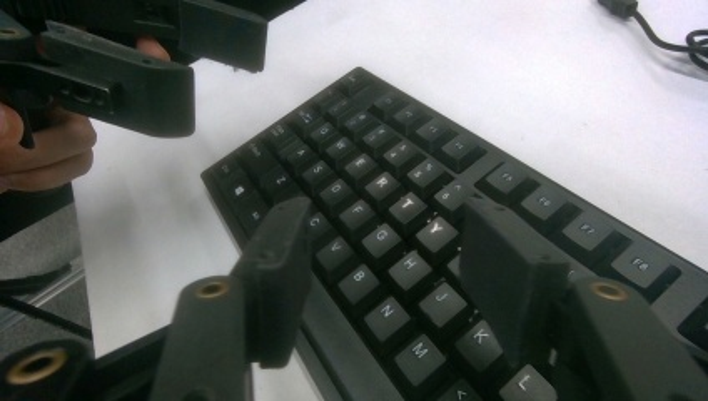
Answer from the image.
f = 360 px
The camera sees the spot at pixel (606, 65) at a depth of 22 cm.
In this image, the depth of the spot at pixel (348, 112) is roughly 22 cm.
Along the camera's viewing axis, the spot at pixel (413, 244) is 16 cm out.
In this image, the depth of the spot at pixel (102, 164) is roughly 29 cm.
The spot at pixel (96, 76) appears at a camera distance of 9 cm.
